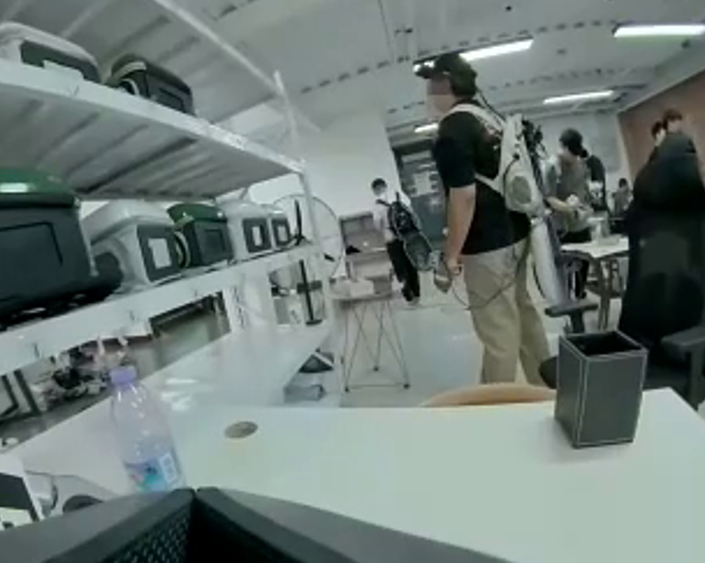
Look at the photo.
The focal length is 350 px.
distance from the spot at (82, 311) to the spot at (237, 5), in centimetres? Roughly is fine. 269
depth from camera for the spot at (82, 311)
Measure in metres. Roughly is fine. 0.41
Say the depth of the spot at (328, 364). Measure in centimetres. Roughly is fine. 221
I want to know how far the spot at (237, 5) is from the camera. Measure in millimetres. 2137
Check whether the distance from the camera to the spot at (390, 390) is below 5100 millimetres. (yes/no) yes
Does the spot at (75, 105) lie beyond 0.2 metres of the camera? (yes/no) yes
